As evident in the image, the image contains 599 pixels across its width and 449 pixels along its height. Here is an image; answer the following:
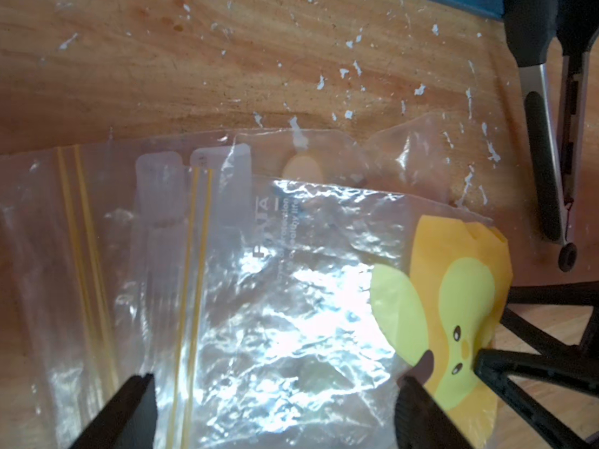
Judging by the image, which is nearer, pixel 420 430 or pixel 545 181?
pixel 420 430

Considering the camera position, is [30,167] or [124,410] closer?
[124,410]

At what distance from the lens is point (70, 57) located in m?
0.131

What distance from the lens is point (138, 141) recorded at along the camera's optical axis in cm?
14.6

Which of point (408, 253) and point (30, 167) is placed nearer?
point (30, 167)

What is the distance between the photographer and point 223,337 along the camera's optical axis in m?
0.167

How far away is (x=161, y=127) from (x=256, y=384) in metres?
0.117

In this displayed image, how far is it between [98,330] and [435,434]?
0.122 meters

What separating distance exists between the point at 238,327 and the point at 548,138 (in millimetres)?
261

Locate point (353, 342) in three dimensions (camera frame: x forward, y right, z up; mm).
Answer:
(192, 27, -55)

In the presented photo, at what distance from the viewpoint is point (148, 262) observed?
0.150 m

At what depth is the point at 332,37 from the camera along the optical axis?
19.7 centimetres

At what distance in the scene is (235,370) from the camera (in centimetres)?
17.0

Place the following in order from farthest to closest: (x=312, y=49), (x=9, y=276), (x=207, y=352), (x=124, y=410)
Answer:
(x=312, y=49), (x=207, y=352), (x=9, y=276), (x=124, y=410)

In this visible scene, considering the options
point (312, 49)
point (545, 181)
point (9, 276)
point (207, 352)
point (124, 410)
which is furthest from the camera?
point (545, 181)

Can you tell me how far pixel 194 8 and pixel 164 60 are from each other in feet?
0.091

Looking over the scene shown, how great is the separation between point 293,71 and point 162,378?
148mm

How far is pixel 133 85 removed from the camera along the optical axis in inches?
5.64

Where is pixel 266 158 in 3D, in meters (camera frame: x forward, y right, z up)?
(0.178, -0.017, 0.031)

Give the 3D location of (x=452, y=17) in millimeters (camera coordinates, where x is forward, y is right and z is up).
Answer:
(253, 107, 137)

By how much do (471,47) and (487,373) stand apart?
20.6 cm

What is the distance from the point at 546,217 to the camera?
1.022 ft

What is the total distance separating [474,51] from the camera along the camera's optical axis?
0.268 m
